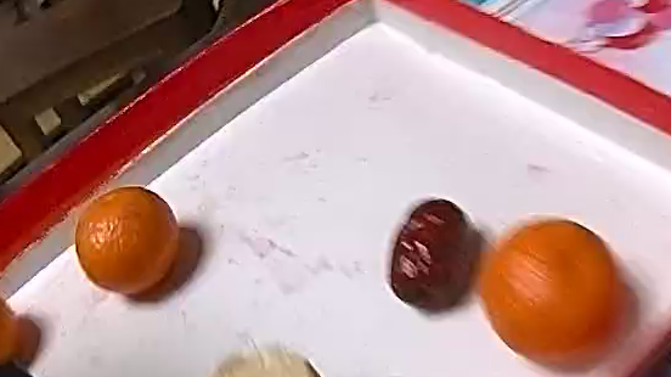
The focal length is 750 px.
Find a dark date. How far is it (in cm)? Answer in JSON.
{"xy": [434, 254], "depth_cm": 20.3}
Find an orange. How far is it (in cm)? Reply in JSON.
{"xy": [548, 281], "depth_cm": 17.6}
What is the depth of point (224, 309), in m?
0.232
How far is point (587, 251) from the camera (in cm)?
17.8
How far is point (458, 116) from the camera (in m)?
0.264
